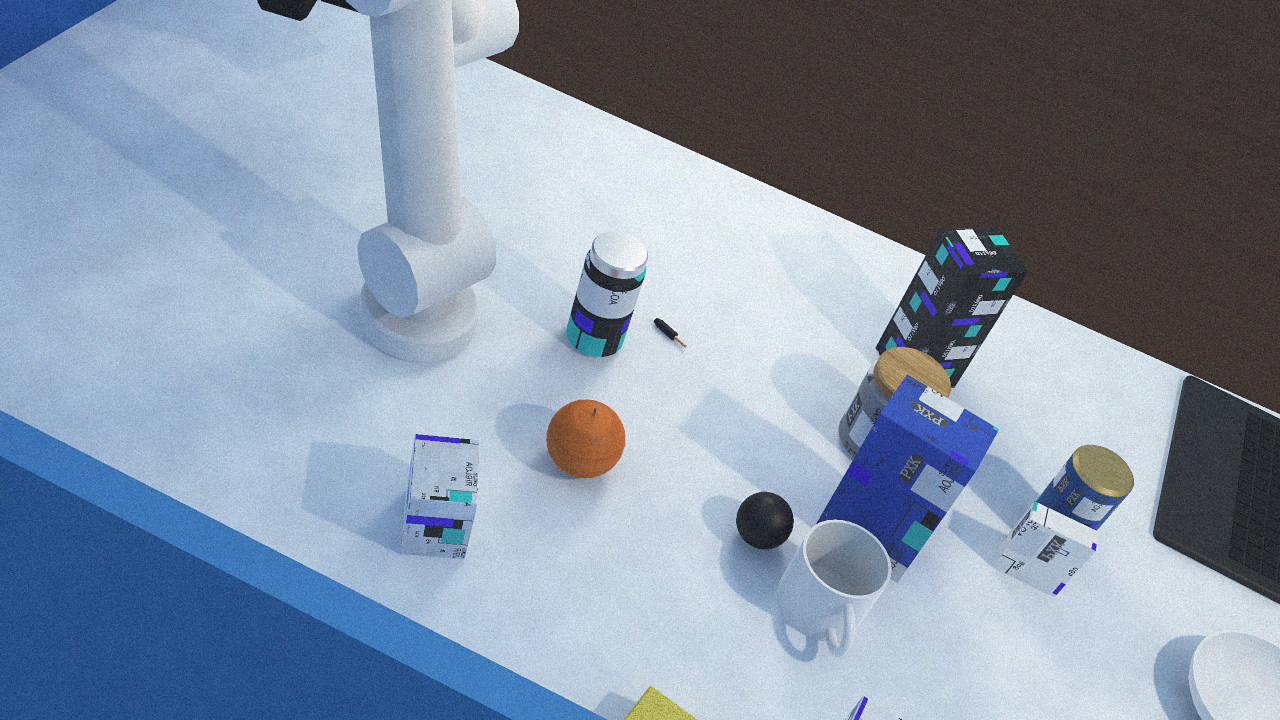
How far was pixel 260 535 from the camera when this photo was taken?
1083 millimetres

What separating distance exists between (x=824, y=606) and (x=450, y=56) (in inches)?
23.94

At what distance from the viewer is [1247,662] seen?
1.23 m

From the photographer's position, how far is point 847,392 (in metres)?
1.39

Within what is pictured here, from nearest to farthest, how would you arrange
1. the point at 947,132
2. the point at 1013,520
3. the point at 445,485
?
1. the point at 445,485
2. the point at 1013,520
3. the point at 947,132

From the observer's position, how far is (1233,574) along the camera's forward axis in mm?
1320

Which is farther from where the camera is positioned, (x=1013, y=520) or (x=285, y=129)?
(x=285, y=129)

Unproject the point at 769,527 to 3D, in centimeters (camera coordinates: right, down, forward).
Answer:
(12.5, 16.2, 116.5)

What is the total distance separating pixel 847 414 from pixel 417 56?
0.59m

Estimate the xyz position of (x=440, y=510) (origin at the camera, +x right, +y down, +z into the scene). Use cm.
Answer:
(-17.5, 13.2, 105.8)

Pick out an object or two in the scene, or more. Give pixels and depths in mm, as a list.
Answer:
- jar (607, 294): 1256 mm
- ball (764, 520): 1165 mm

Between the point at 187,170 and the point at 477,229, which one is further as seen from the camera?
the point at 187,170

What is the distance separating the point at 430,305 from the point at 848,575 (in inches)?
19.53

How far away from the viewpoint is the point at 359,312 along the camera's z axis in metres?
1.28

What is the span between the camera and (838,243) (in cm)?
157.3

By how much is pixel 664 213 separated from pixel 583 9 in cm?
174.6

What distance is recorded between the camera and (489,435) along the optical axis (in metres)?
1.22

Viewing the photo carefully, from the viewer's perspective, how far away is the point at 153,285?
49.32 inches
